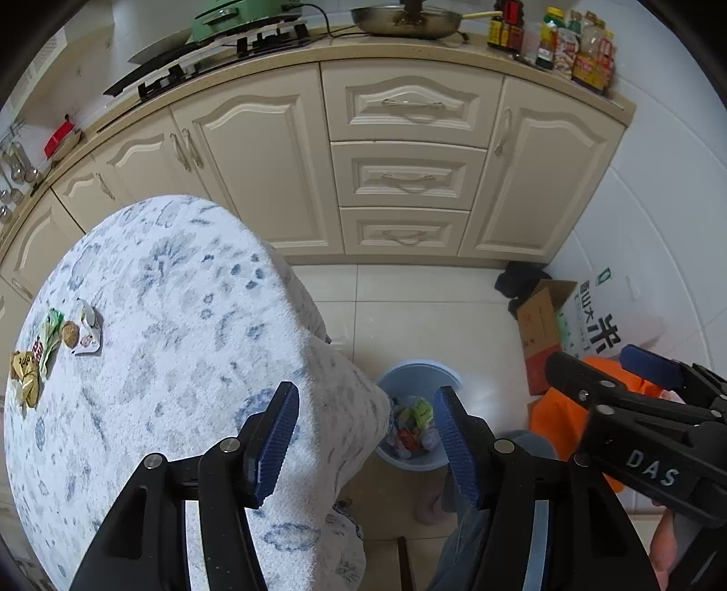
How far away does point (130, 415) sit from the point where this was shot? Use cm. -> approx. 14.0 cm
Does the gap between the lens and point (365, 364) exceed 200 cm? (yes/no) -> no
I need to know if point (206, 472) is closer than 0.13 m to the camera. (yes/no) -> yes
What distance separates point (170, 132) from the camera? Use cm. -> approx. 49.5 cm
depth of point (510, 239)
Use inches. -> approx. 33.9 in
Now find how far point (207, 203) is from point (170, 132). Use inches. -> approx. 23.2 in
